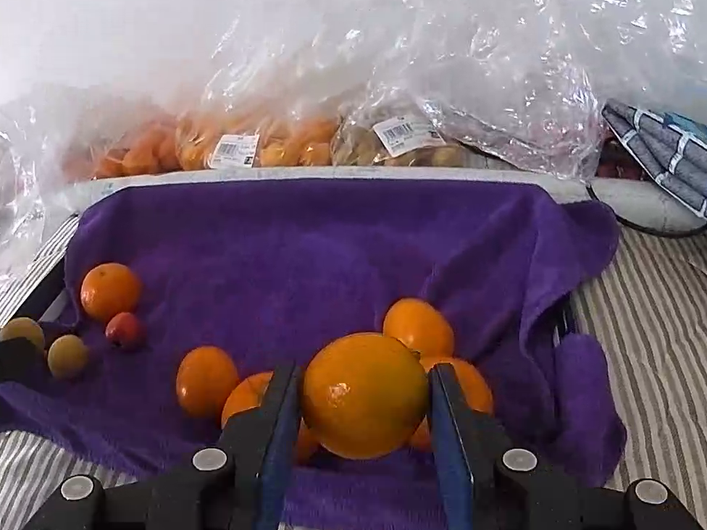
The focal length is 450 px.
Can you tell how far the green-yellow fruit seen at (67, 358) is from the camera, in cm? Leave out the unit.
21.1
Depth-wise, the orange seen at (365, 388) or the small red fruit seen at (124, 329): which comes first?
orange
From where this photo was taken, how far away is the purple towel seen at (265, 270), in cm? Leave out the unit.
28.2
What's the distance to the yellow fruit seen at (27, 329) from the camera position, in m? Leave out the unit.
0.166
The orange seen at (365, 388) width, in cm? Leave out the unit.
3.1
